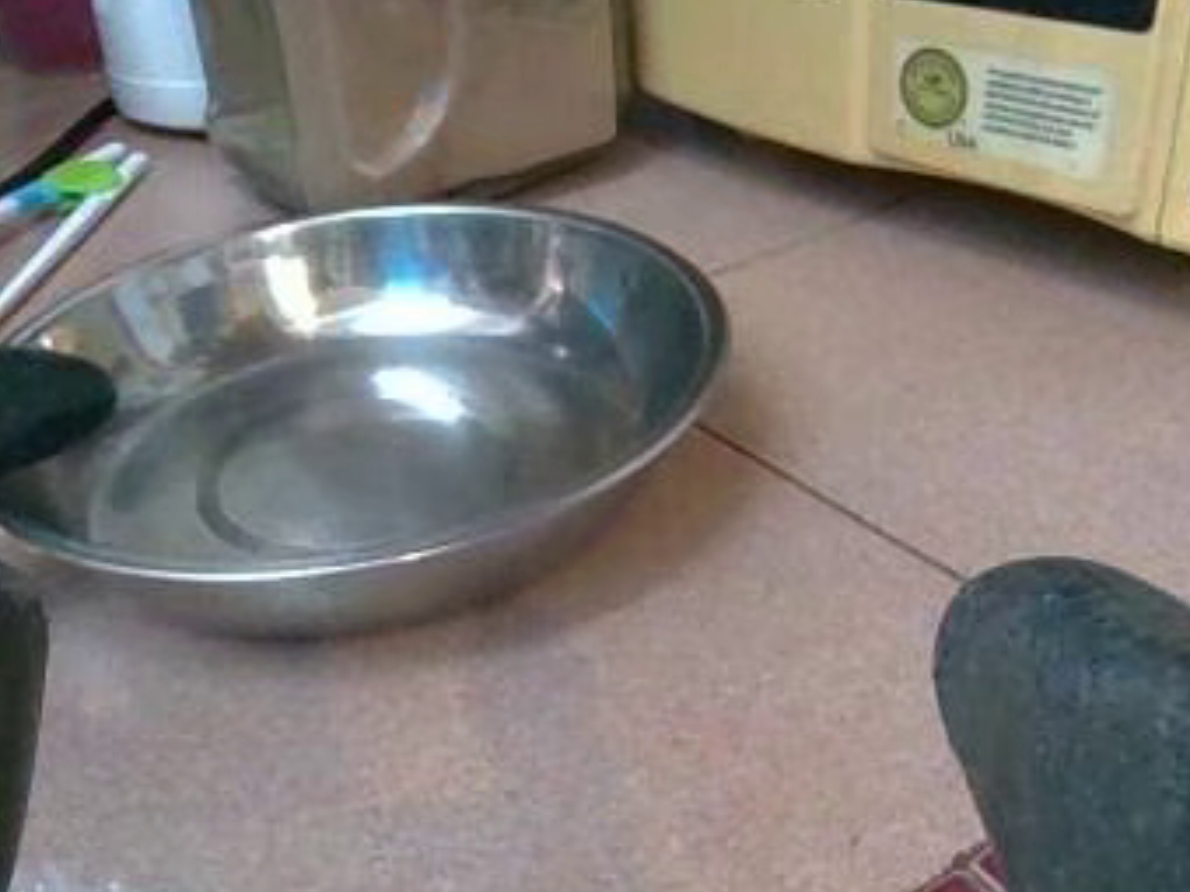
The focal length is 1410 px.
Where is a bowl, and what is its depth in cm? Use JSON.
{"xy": [383, 411], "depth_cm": 33.3}
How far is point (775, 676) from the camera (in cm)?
24.7
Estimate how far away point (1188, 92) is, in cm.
29.2
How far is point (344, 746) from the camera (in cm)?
24.5
